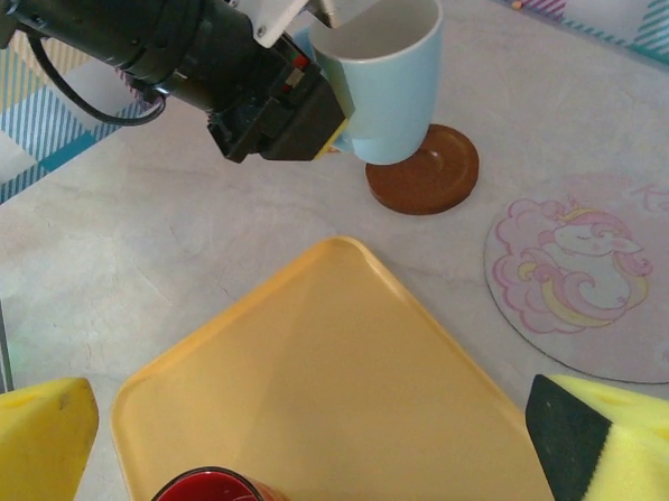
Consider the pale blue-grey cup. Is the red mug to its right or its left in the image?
Left.

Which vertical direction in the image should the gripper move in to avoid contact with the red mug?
Up.

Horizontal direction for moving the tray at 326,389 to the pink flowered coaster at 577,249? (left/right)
Right.

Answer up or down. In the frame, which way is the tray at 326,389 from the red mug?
Up.

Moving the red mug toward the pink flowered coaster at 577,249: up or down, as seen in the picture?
Up.

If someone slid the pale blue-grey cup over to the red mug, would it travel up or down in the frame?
Down.

